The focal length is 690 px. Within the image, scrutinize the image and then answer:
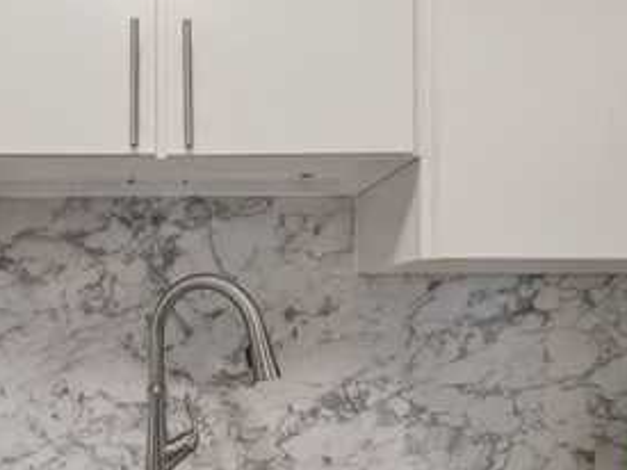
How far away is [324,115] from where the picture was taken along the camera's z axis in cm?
105

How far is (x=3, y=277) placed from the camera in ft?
4.09

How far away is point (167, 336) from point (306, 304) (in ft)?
0.90

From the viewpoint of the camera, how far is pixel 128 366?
1.28 meters

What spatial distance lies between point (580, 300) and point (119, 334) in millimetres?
888

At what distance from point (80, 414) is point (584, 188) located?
2.99 ft

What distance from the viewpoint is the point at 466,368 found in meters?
1.42

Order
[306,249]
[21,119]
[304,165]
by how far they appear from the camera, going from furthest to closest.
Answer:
[306,249] > [304,165] > [21,119]

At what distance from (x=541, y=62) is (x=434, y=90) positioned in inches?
6.1

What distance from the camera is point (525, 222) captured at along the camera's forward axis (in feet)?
3.59

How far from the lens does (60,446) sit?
123 centimetres

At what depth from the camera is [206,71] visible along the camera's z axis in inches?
40.2

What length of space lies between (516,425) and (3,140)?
1.08 meters

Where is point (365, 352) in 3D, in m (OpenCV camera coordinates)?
(0.09, 0.23, 1.38)

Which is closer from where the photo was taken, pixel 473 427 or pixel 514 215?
pixel 514 215

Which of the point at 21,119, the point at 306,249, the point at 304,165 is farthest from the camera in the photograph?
the point at 306,249

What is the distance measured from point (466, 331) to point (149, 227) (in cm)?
64

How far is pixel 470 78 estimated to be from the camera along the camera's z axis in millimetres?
1104

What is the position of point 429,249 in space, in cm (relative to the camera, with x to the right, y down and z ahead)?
(16, 3, 107)

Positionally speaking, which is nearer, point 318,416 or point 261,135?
point 261,135

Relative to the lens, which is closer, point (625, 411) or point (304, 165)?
point (304, 165)

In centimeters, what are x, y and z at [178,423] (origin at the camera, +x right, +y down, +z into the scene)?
(-26, 36, 129)

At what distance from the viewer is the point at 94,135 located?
38.7 inches
